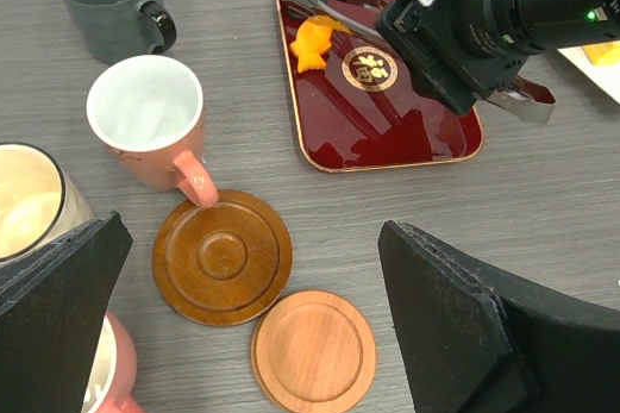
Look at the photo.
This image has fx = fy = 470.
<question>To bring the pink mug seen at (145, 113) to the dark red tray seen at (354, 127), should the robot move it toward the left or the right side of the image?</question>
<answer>Right</answer>
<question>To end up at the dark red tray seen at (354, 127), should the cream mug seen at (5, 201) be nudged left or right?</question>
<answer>Right</answer>
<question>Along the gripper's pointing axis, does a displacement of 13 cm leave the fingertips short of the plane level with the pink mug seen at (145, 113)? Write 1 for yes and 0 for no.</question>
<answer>1</answer>
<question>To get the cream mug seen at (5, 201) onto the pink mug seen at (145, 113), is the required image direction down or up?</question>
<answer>Up</answer>
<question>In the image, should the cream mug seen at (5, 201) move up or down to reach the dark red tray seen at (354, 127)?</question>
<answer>Up</answer>
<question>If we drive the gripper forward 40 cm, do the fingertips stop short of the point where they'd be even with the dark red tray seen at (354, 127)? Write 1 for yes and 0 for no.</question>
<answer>0</answer>
